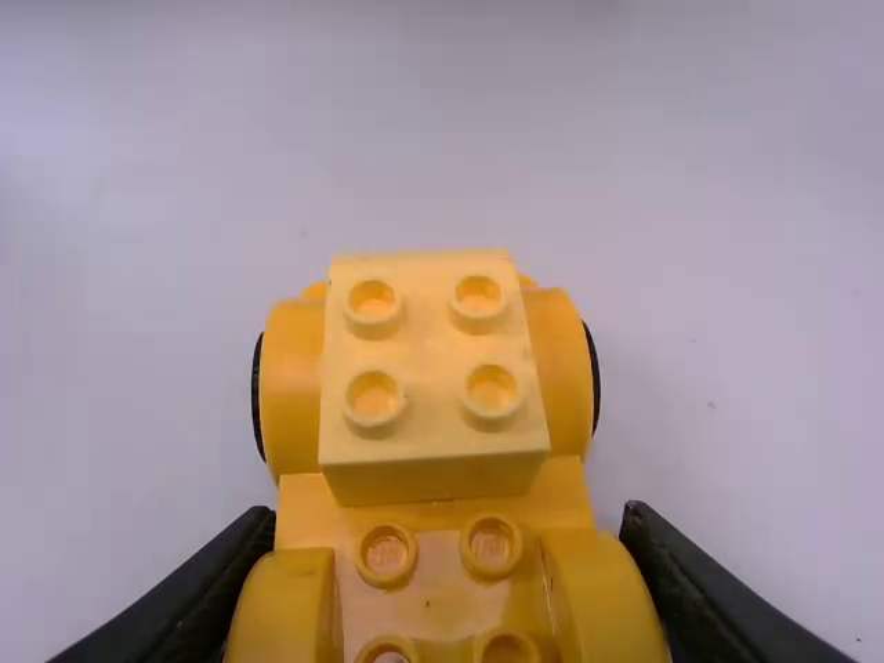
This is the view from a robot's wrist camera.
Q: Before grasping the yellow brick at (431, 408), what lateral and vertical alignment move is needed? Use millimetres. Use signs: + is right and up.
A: (-2, 31)
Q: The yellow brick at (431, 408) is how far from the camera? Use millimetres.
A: 76
